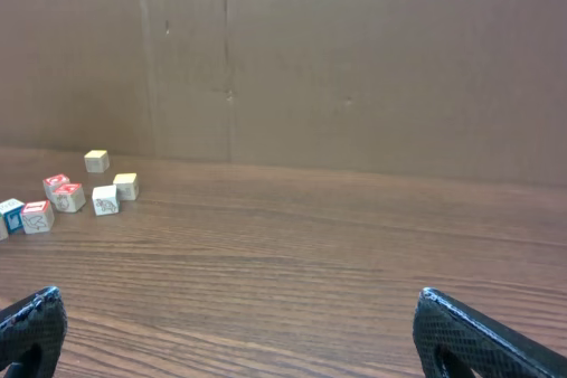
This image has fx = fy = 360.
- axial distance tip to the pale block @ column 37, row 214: 31.9 centimeters
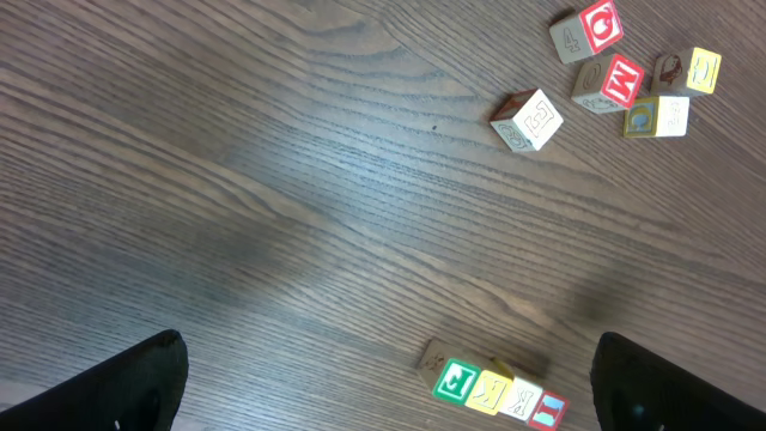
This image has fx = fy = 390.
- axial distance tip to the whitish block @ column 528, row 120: 19.0 centimeters
